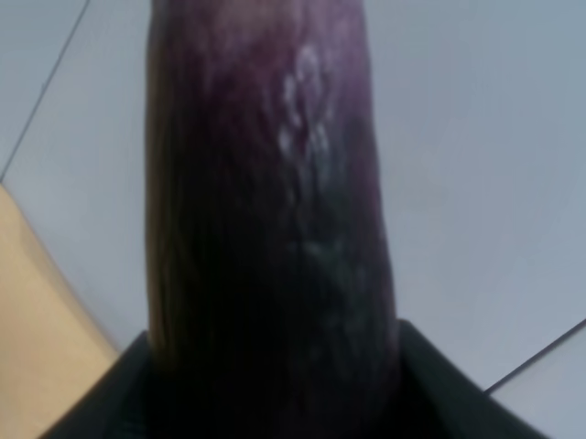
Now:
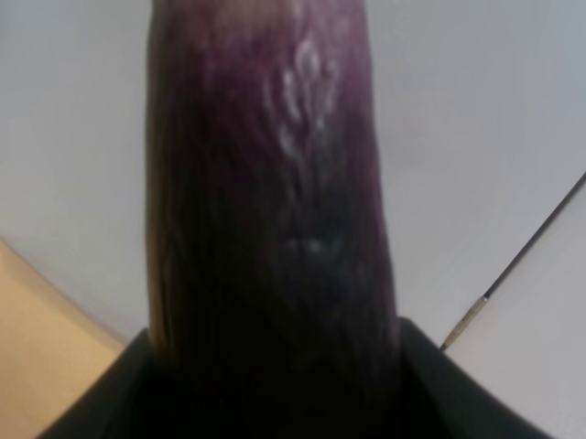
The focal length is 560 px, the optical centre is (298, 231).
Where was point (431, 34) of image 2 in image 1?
[497, 138]
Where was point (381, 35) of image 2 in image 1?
[450, 126]
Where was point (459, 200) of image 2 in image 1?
[484, 295]
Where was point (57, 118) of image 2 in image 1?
[120, 120]
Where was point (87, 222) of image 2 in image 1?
[117, 223]
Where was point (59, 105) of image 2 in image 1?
[125, 109]
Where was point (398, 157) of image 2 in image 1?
[436, 240]
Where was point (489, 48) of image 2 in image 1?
[548, 164]
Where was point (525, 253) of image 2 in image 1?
[534, 362]
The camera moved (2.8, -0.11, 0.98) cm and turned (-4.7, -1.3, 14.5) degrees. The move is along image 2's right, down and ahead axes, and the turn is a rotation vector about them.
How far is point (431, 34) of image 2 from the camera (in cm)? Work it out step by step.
Same point in image 1: (497, 138)
Lens distortion: small
With the camera's turn undone = (497, 138) rotated by (4.7, 1.3, -14.5) degrees = (479, 39)
Shift in x = 479 − 431 = 48 px
Pixels from centre = 479 − 298 = 181 px
Depth = (focal length × move right − pixels from centre × move ahead) / shift = (560 × 2.8 − 181 × 0.98) / 48 = (1568 − 177.38) / 48 = 1390.62 / 48 = 29.0 cm
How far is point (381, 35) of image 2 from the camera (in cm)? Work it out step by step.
Same point in image 1: (450, 126)
Lens distortion: small
With the camera's turn undone = (450, 126) rotated by (4.7, 1.3, -14.5) degrees = (429, 40)
Shift in x = 429 − 381 = 48 px
Pixels from centre = 429 − 298 = 131 px
Depth = (focal length × move right − pixels from centre × move ahead) / shift = (560 × 2.8 − 131 × 0.98) / 48 = (1568 − 128.38) / 48 = 1439.62 / 48 = 30.0 cm
